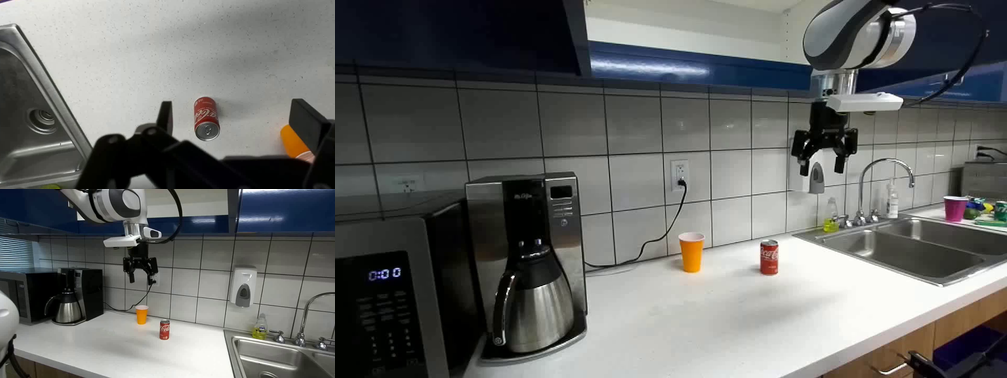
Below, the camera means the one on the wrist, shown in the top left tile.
Width-wise, the can located at [206, 117] comes in at 52 millimetres.
